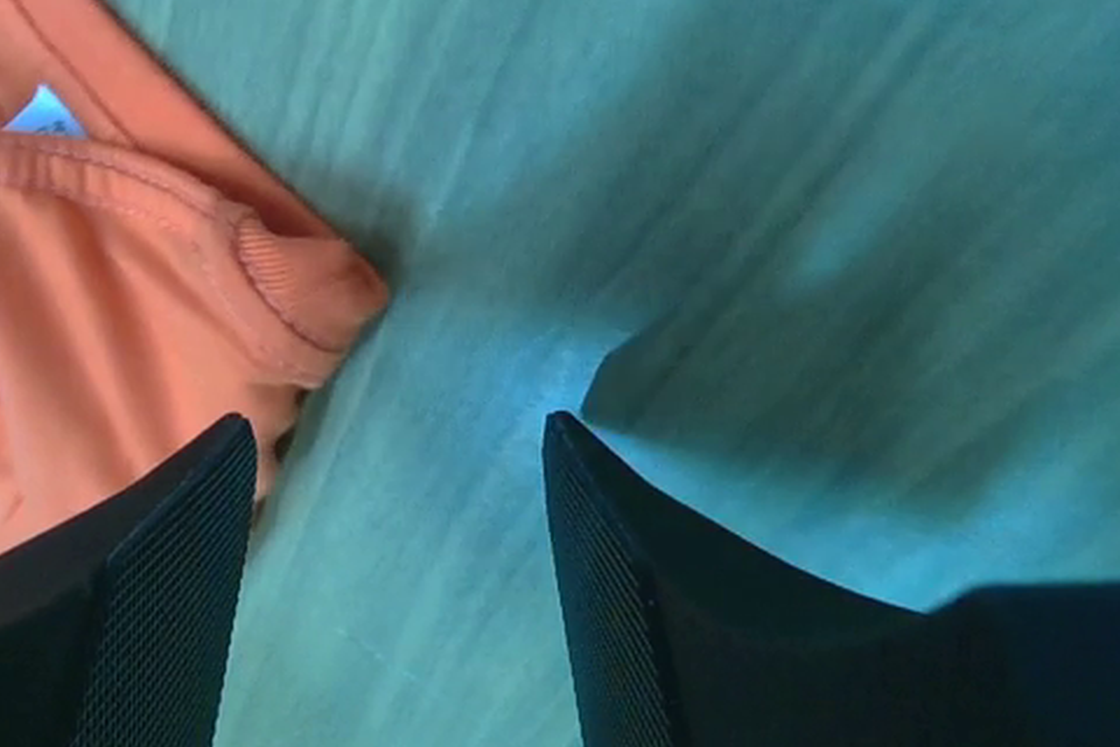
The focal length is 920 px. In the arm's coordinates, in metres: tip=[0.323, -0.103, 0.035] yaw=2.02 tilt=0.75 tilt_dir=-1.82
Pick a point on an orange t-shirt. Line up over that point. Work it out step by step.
Orange t-shirt: at (8, 318)
Where the gripper would land: (465, 382)
Error right in the image ≈ -0.096 m
Error up in the image ≈ 0.000 m
Image right, in the arm's axes = (cos(yaw), sin(yaw)) = (cos(2.02), sin(2.02)) = (-0.434, 0.901)
Image up, in the arm's axes = (-sin(yaw), cos(yaw)) = (-0.901, -0.434)
Move = error right × image right + error up × image up = -0.096 × (-0.434, 0.901) + 0.000 × (-0.901, -0.434) = (0.042, -0.086) m
Goal = tip + move = (0.323, -0.103) + (0.042, -0.086) = (0.365, -0.189) m
Length of the move = √(0.042² + (-0.086)²) = 0.096 m
Lined up to begin with (within 0.02 m)? 0.096 ≥ 0.02, so no
